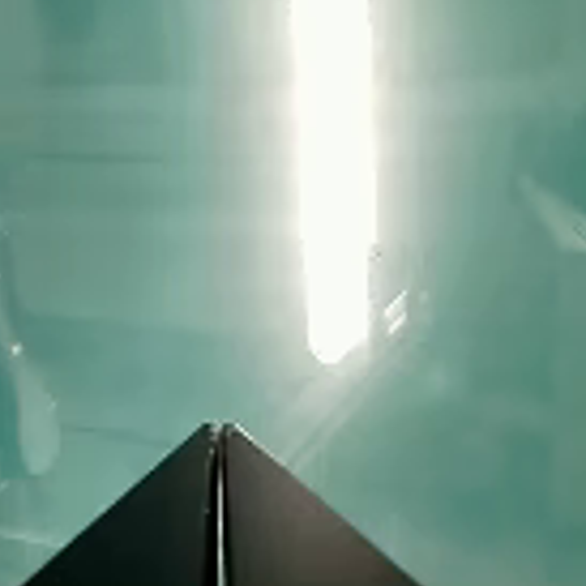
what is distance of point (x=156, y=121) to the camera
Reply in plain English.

Point (x=156, y=121) sits about 12.1 inches away.

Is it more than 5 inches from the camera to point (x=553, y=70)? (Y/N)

Y

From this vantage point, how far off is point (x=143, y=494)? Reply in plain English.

6.2 inches, roughly.

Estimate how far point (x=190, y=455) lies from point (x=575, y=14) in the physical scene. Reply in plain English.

Estimated: 6.2 inches.

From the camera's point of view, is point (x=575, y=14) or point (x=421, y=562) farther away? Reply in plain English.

Point (x=421, y=562) is further away.

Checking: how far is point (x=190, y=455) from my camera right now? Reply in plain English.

7.0 inches from the camera.

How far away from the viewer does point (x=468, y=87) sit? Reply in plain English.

10.8 inches or so.

